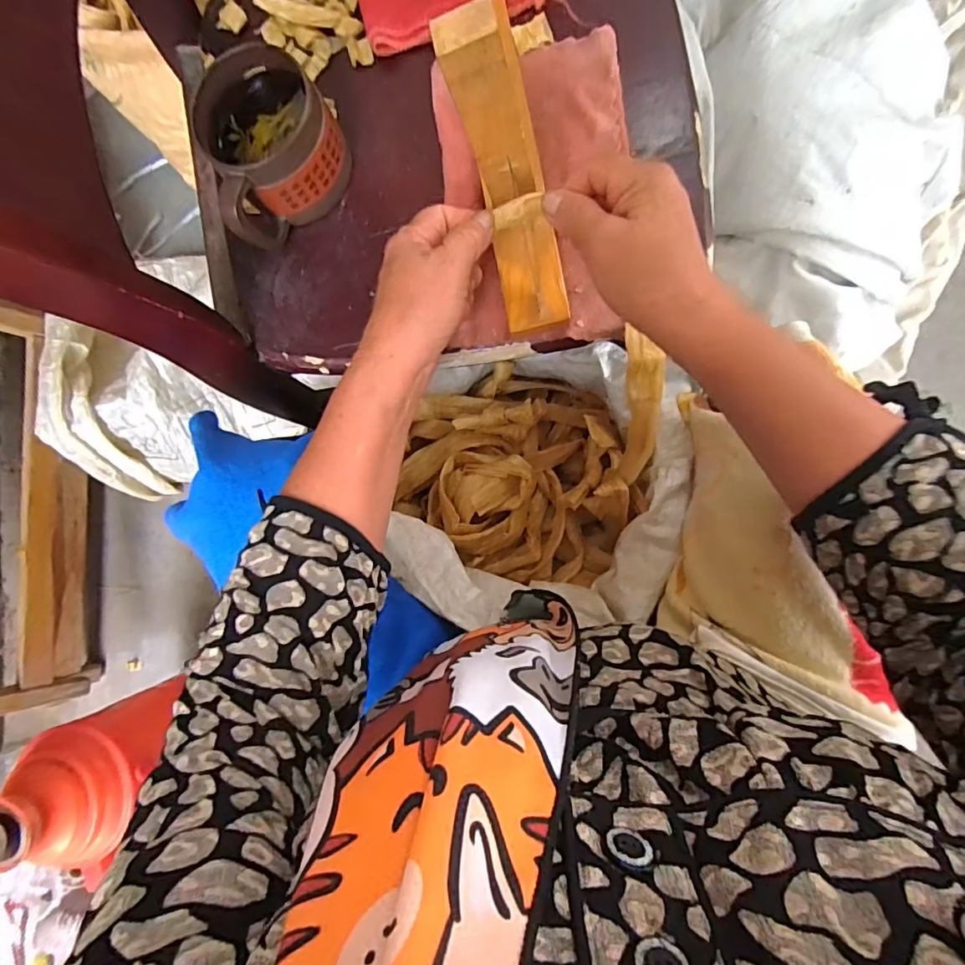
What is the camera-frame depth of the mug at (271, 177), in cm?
42.0
